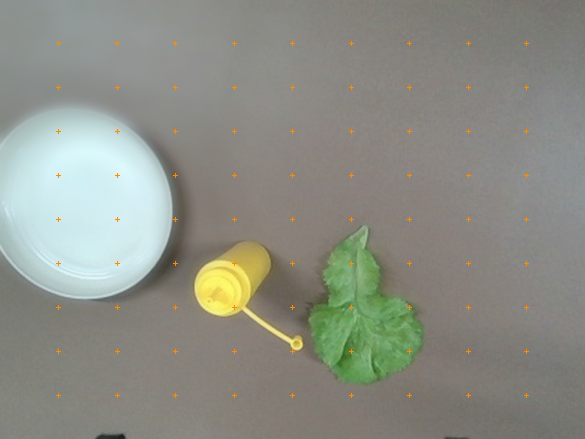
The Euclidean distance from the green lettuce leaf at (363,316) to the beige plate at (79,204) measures 326 millimetres.
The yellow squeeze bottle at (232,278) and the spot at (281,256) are 153 millimetres apart.
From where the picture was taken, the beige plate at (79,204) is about 593 millimetres away.
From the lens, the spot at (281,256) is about 584 millimetres away.
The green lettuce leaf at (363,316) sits 564 millimetres from the camera.
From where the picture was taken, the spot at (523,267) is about 560 millimetres away.
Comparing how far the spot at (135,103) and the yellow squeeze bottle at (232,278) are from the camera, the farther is the spot at (135,103).
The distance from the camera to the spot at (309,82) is 563 millimetres.
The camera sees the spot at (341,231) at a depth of 576 millimetres.
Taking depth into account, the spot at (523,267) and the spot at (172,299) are 383 millimetres apart.
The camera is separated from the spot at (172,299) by 600 millimetres.
